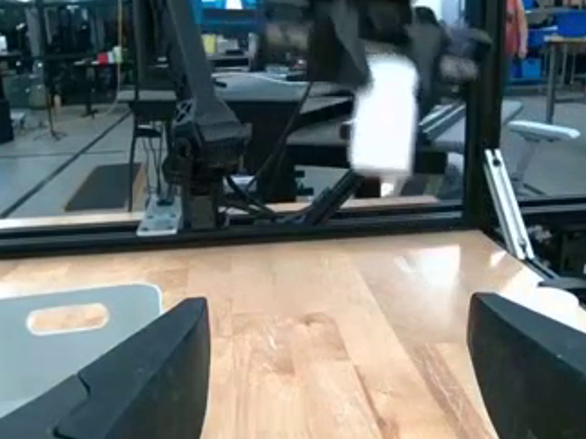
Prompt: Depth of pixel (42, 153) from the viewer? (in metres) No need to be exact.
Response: 4.61 metres

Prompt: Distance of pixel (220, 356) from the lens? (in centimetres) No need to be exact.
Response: 48 centimetres

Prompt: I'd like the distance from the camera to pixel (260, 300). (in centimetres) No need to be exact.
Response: 58 centimetres

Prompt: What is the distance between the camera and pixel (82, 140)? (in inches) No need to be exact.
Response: 173 inches

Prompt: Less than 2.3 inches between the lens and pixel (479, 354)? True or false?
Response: false

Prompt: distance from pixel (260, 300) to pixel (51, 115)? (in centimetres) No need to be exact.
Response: 479 centimetres

